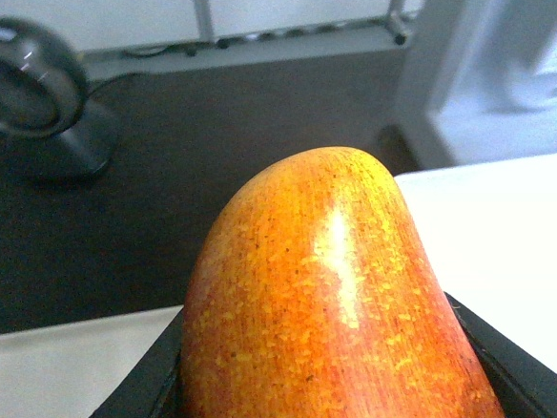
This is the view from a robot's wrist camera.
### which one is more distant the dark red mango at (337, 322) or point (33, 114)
Point (33, 114)

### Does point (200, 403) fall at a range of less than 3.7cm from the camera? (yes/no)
No

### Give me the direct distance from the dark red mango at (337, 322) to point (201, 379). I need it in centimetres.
2.6cm

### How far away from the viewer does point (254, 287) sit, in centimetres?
6.5cm

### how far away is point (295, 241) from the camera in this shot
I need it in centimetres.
6.7cm

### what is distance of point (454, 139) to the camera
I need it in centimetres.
29.9cm

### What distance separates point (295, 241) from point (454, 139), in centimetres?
27.4cm

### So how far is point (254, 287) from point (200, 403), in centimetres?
2.2cm

